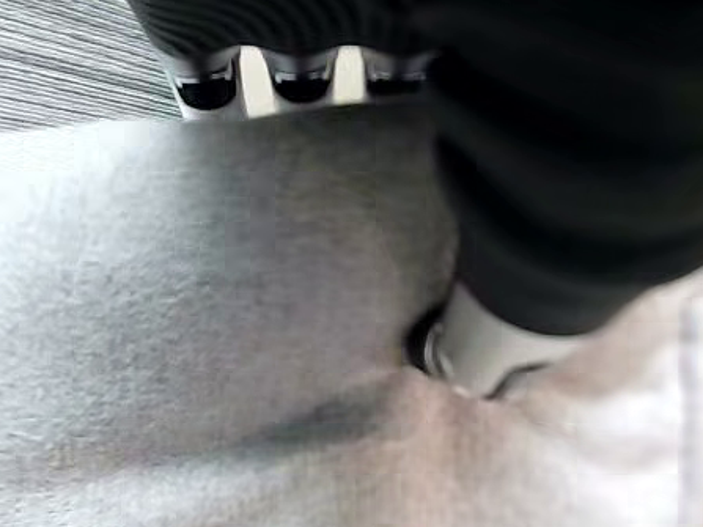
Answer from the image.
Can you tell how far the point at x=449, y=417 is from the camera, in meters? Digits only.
0.107
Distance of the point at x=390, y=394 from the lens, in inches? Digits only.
4.0
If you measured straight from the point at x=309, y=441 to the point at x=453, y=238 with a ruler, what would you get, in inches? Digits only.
2.1
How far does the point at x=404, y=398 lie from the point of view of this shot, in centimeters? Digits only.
10.3
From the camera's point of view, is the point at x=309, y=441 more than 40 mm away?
yes
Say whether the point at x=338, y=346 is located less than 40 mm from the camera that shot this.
no
